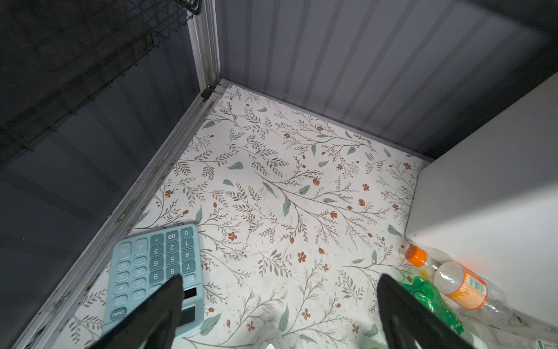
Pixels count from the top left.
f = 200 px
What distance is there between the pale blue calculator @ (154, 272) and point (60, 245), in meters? It comes to 0.151 metres.
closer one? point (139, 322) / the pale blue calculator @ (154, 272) Point (139, 322) is nearer.
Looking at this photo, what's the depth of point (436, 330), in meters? It's 0.063 metres away.
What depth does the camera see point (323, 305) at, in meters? Close to 0.320 metres.
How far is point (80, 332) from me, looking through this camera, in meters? 0.254 metres.
